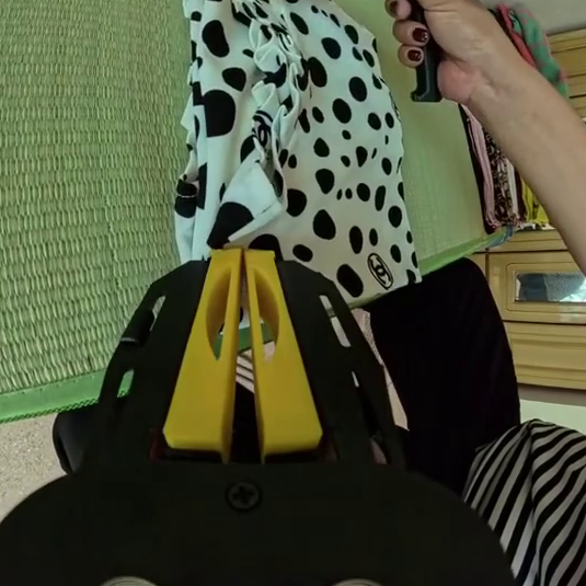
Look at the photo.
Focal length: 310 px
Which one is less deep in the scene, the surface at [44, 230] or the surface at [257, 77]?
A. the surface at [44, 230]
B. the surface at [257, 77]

A

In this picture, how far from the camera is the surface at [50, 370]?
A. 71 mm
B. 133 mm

B

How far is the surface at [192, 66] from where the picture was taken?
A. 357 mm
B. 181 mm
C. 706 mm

B

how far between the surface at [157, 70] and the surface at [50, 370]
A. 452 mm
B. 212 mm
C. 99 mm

B

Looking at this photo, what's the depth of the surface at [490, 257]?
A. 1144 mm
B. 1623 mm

B

